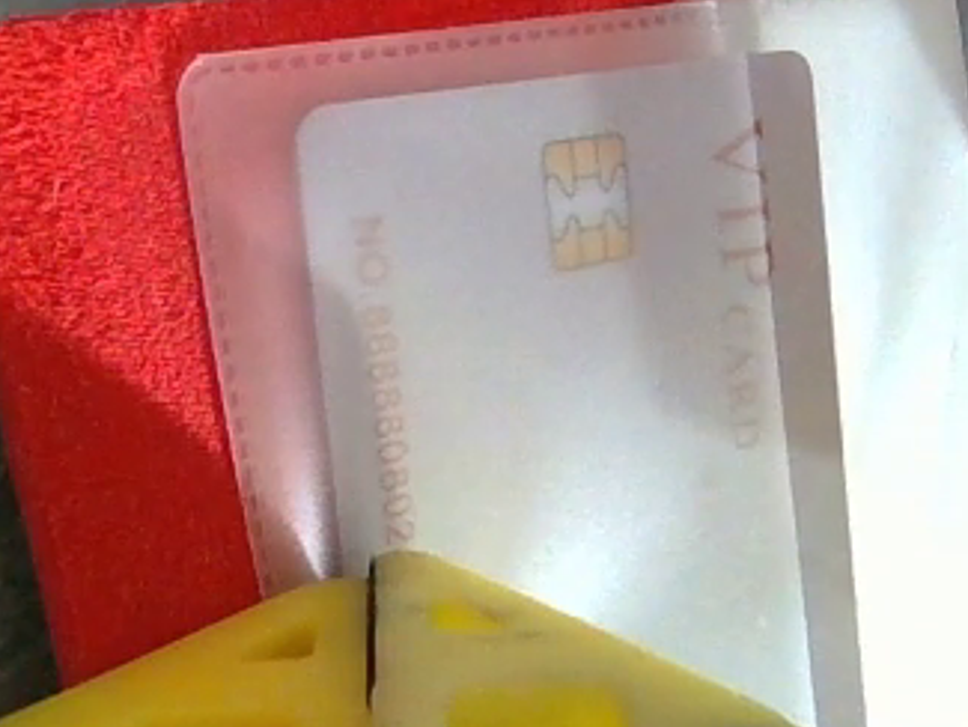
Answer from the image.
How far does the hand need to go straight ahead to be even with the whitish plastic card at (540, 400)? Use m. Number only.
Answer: 0.015
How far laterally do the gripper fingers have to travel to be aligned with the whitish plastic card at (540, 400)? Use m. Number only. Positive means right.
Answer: 0.013
